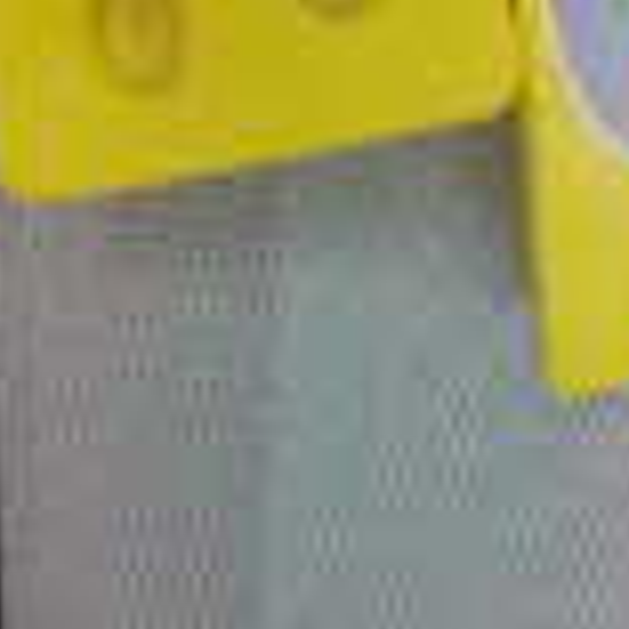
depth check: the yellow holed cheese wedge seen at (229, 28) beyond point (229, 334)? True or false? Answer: false
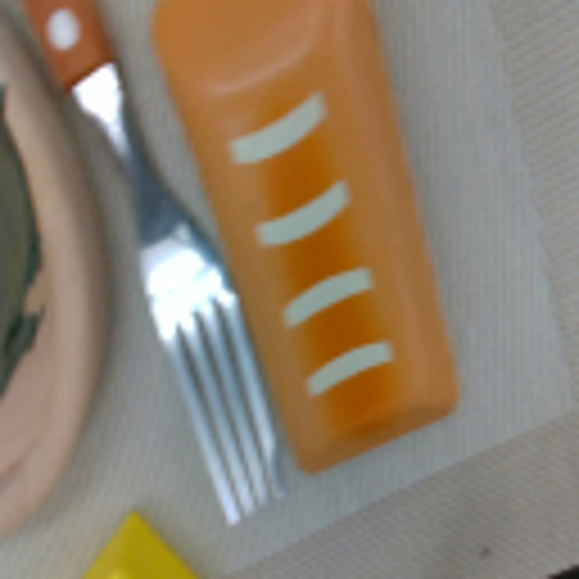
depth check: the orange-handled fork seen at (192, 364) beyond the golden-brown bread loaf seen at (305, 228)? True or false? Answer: true
